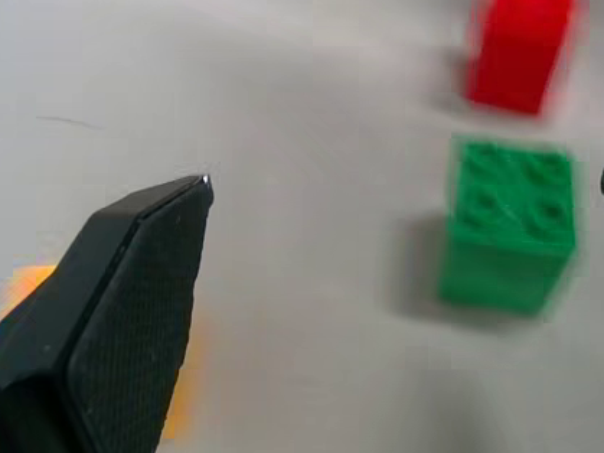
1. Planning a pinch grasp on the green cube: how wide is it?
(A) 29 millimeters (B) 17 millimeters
(A) 29 millimeters
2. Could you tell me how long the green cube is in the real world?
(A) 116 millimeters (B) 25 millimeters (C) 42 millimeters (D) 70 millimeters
(C) 42 millimeters
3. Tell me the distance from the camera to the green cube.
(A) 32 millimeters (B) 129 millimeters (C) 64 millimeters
(B) 129 millimeters
